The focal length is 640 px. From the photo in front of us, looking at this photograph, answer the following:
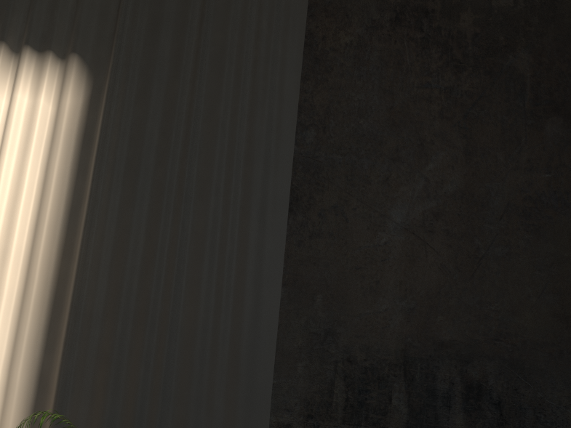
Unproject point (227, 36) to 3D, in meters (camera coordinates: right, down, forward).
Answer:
(-0.51, -1.53, 5.93)

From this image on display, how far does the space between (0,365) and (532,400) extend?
4333 mm

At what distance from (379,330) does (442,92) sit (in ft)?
7.95

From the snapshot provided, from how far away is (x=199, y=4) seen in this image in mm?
6042

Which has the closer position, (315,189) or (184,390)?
(184,390)

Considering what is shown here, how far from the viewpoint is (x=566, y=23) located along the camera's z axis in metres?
6.88

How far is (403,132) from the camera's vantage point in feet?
20.0

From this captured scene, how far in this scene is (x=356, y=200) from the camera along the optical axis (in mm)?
5762

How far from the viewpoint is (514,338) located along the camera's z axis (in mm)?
5524

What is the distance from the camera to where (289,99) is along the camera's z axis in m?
5.85

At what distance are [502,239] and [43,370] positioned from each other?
4.09 metres

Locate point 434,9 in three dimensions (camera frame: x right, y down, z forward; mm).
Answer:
(1447, -1953, 6656)

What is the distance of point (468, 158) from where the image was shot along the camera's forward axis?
611cm

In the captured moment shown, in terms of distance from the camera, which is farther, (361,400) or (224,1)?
(224,1)

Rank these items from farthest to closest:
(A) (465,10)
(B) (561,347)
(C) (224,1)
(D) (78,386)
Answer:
(A) (465,10)
(C) (224,1)
(B) (561,347)
(D) (78,386)

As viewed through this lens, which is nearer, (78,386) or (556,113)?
(78,386)

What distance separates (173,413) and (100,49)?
10.4 ft

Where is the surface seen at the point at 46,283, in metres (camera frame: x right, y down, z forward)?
(-1.85, 0.53, 4.88)

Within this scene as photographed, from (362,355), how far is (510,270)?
1609mm

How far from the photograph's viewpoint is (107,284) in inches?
196

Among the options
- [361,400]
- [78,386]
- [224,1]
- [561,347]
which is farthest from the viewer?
[224,1]

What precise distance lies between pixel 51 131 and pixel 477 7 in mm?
4261

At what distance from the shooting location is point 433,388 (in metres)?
5.24
